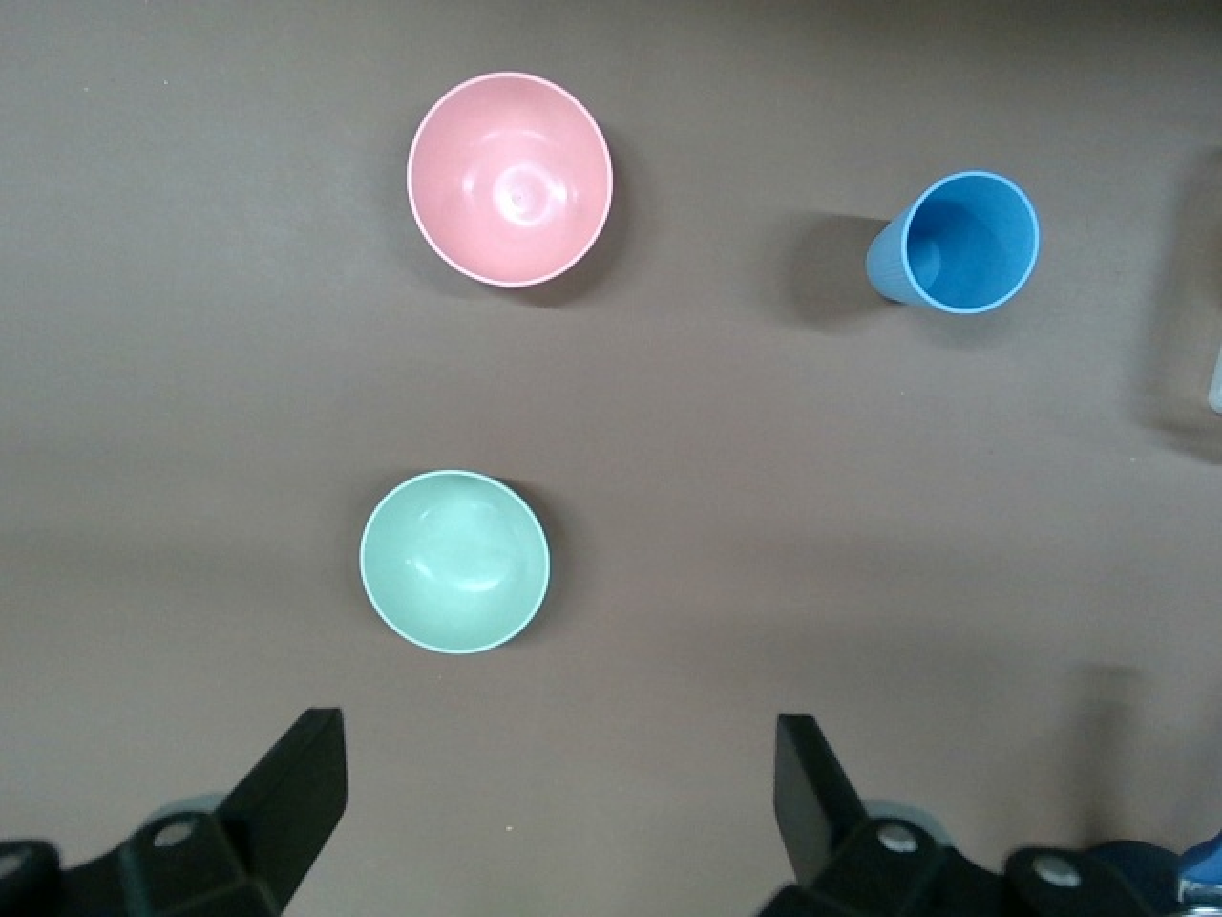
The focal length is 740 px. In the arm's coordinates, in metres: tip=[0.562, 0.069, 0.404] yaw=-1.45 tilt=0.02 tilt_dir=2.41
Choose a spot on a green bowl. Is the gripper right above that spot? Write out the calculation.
Green bowl: at (455, 562)
Where the gripper would land: (603, 472)
Gap right in the image ≈ -0.115 m
Gap up in the image ≈ -0.069 m
Image right, in the arm's axes = (cos(yaw), sin(yaw)) = (cos(-1.45), sin(-1.45)) = (0.121, -0.993)
Image up, in the arm's axes = (-sin(yaw), cos(yaw)) = (0.993, 0.121)
Move = gap right * image right + gap up * image up = -0.115 * (0.121, -0.993) + (-0.069) * (0.993, 0.121) = (-0.082, 0.106) m
Target = tip + move = (0.562, 0.069) + (-0.082, 0.106) = (0.480, 0.175) m
Length of the move = sqrt((-0.082)^2 + 0.106^2) = 0.134 m
Lined up (within 0.02 m)? 0.134 >= 0.02, so no
